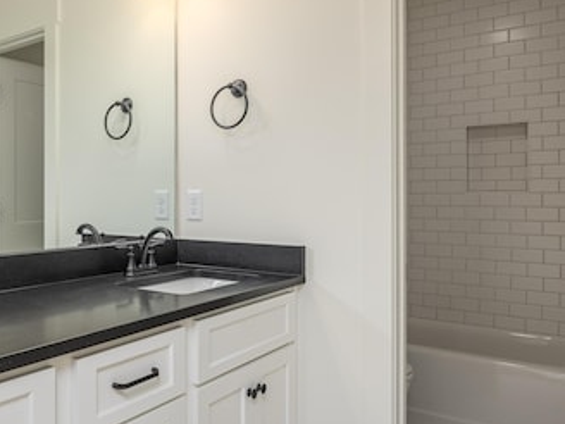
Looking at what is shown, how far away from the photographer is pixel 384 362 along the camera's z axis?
1872mm

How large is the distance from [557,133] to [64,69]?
2.81 meters

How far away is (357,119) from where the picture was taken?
1.88 m

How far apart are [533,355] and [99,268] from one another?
105 inches

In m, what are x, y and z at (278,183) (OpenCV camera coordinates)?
(-0.03, -0.11, 2.03)

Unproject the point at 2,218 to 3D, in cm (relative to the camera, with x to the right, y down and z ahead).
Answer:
(-90, 2, 162)

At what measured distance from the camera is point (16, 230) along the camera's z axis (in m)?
1.66

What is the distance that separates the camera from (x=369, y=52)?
184 centimetres

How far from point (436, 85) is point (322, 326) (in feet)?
7.63

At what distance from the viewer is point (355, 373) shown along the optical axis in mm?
1924

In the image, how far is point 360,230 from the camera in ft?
6.17

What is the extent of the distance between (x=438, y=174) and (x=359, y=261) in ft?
6.86

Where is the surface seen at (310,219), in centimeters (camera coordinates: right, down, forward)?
(9, 3, 198)

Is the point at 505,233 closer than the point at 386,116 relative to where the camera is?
No

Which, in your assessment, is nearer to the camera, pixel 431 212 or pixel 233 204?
pixel 233 204

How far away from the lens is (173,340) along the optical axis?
54.3 inches

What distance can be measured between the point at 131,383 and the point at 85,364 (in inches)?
6.4

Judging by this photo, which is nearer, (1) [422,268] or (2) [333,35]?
(2) [333,35]

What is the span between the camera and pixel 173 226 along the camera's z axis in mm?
2262

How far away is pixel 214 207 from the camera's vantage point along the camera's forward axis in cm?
218

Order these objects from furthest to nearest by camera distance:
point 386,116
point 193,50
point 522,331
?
point 522,331 → point 193,50 → point 386,116

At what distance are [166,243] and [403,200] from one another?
0.95 metres

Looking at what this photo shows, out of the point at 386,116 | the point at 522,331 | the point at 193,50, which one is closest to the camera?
the point at 386,116
